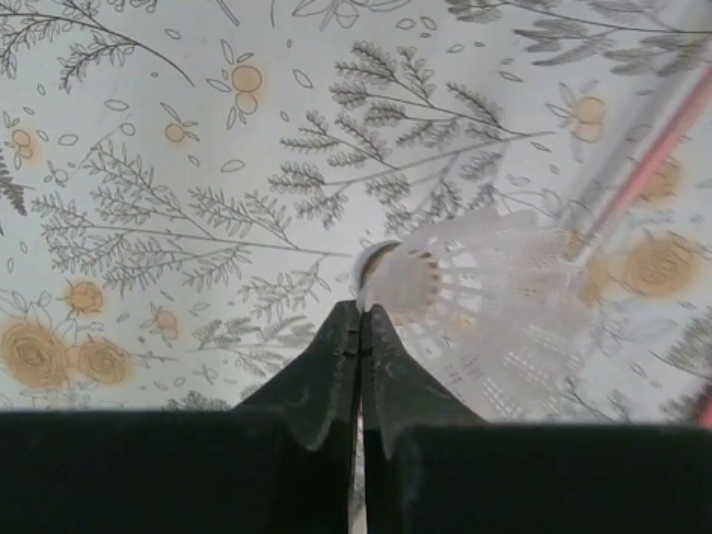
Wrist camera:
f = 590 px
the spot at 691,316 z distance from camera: 25.0 cm
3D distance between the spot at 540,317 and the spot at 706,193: 8.3 cm
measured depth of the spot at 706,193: 22.7 cm
